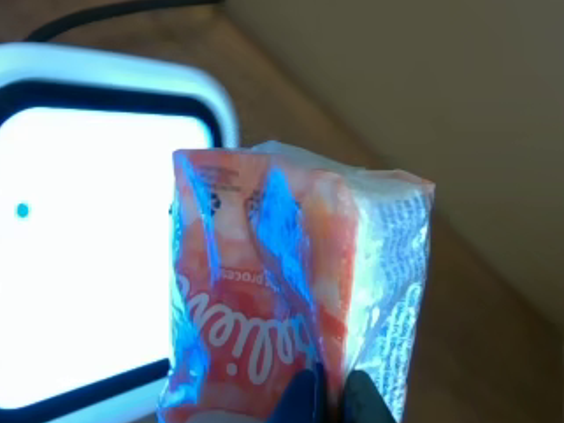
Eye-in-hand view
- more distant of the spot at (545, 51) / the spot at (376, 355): the spot at (545, 51)
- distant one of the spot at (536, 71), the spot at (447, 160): the spot at (447, 160)
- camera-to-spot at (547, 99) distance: 30.0 cm
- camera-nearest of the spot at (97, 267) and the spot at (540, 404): the spot at (97, 267)
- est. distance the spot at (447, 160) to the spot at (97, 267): 28.4 cm
